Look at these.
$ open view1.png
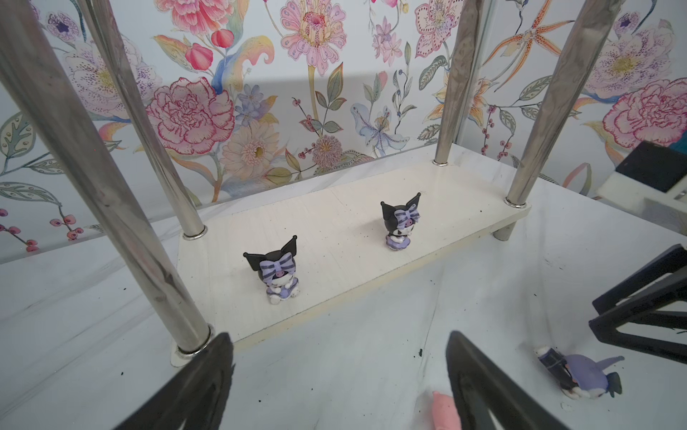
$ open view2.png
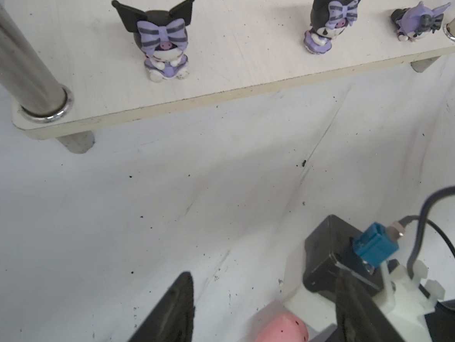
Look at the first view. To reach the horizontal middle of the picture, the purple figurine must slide left.
